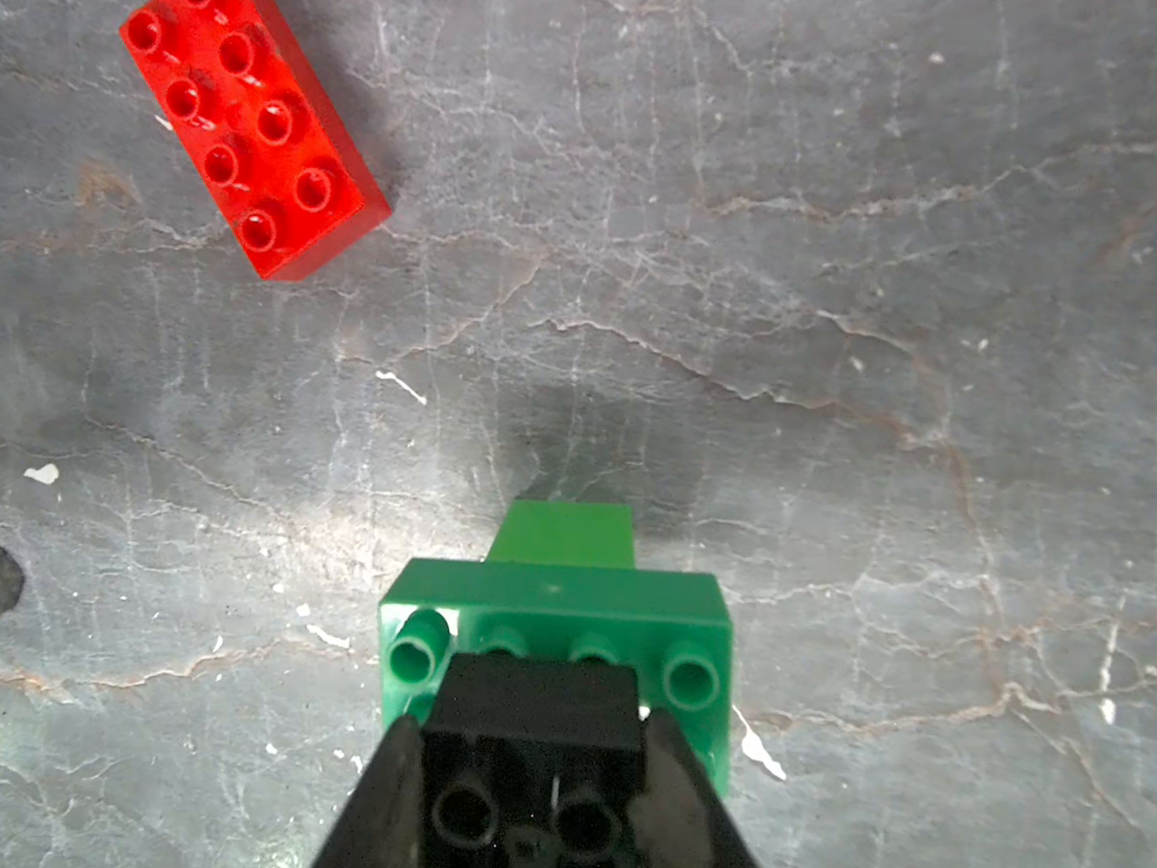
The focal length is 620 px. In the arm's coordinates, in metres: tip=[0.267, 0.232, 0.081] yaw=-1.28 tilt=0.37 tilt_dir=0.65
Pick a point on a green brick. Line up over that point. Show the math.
Green brick: pixel (502, 604)
Spot straight below the gripper: (534, 742)
Offset right in the image ≈ -0.009 m
Offset up in the image ≈ 0.013 m
Image right, in the arm's axes = (cos(yaw), sin(yaw)) = (cos(-1.28), sin(-1.28)) = (0.287, -0.958)
Image up, in the arm's axes = (-sin(yaw), cos(yaw)) = (0.958, 0.287)
Move = offset right * image right + offset up * image up = -0.009 * (0.287, -0.958) + 0.013 * (0.958, 0.287) = (0.010, 0.012) m
New position = tip + move = (0.267, 0.232) + (0.010, 0.012) = (0.277, 0.244) m
Distance to move = sqrt(0.010^2 + 0.012^2) = 0.016 m
Already lined up (within 0.02 m)? 0.016 < 0.02, so yes
